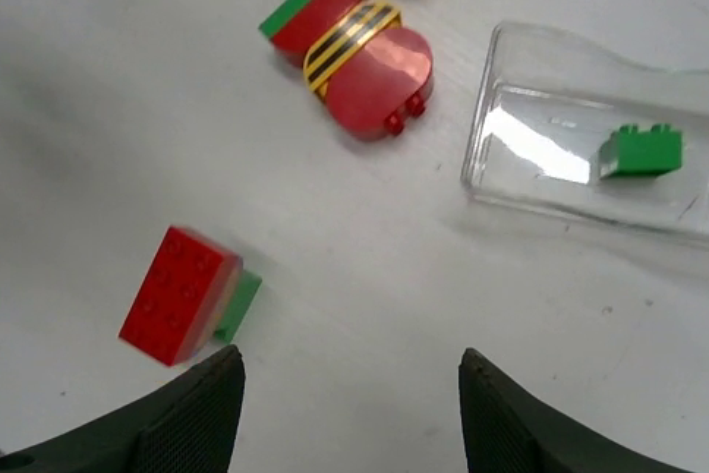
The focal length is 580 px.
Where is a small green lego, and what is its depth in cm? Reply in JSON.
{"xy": [632, 154], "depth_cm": 29.1}
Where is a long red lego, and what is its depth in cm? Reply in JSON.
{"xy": [189, 283], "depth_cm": 27.7}
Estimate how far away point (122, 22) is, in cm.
35.7
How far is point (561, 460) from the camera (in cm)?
7.8
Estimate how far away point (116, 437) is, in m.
0.087
